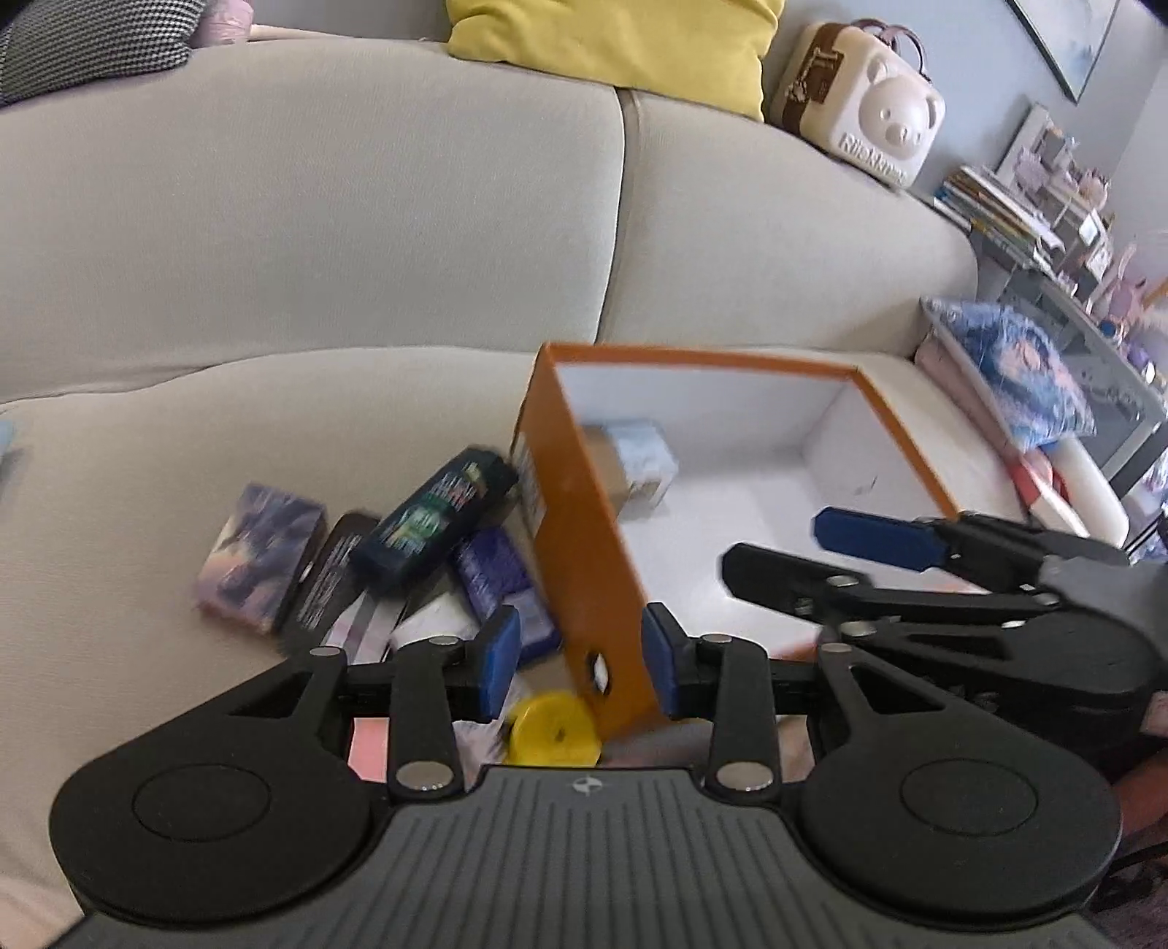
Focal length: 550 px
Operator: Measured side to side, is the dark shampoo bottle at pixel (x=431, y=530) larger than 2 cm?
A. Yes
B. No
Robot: A. Yes
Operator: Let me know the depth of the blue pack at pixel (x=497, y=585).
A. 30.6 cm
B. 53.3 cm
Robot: A. 30.6 cm
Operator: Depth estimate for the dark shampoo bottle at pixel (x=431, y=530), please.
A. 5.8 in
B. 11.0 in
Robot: B. 11.0 in
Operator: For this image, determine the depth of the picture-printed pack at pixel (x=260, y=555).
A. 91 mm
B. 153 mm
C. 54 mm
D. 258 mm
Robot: D. 258 mm
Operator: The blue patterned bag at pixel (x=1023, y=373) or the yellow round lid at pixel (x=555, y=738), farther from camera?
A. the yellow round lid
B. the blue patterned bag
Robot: B. the blue patterned bag
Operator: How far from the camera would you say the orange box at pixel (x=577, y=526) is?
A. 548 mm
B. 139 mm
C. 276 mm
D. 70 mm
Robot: C. 276 mm
